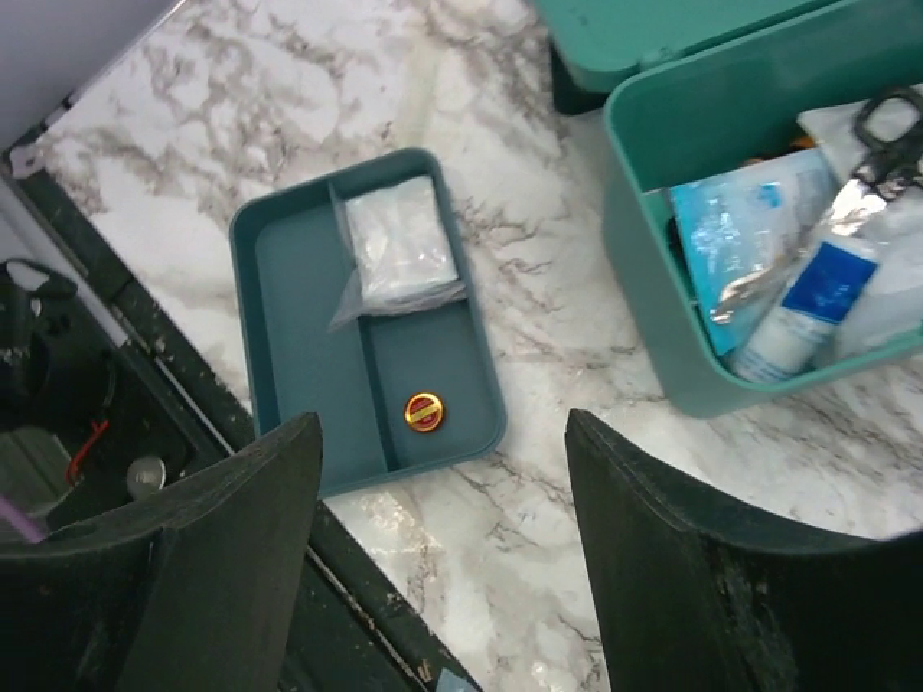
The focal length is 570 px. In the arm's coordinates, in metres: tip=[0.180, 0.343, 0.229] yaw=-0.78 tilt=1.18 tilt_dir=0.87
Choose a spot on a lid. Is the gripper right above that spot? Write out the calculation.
Lid: pixel (607, 39)
Where the gripper would land: (516, 481)
Offset right in the image ≈ 0.068 m
Offset up in the image ≈ 0.227 m
Image right, in the arm's axes = (cos(yaw), sin(yaw)) = (cos(-0.78), sin(-0.78)) = (0.711, -0.703)
Image up, in the arm's axes = (-sin(yaw), cos(yaw)) = (0.703, 0.711)
Move = offset right · image right + offset up · image up = 0.068 · (0.711, -0.703) + 0.227 · (0.703, 0.711) = (0.208, 0.114) m
Goal = tip + move = (0.180, 0.343) + (0.208, 0.114) = (0.388, 0.457) m
Length of the move = √(0.208² + 0.114²) = 0.237 m
Lined up (within 0.02 m)? 0.237 ≥ 0.02, so no
